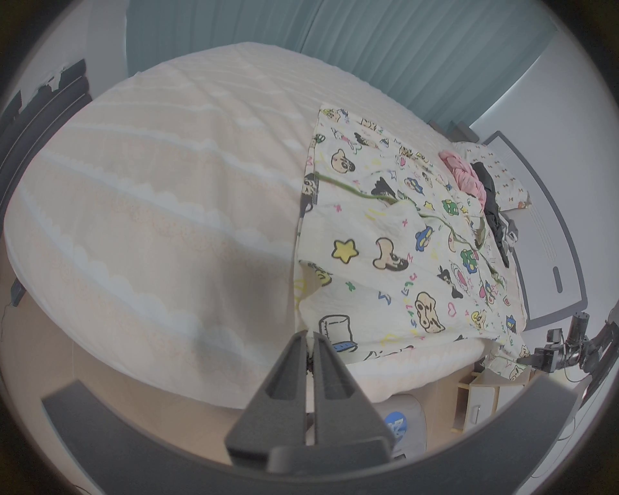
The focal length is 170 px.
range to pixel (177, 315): 3.5 in
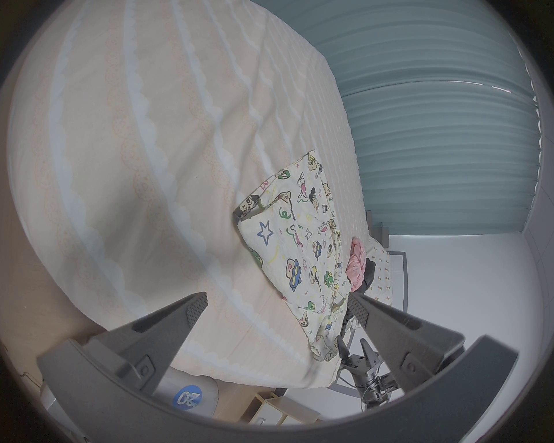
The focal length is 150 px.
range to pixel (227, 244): 6.4 in
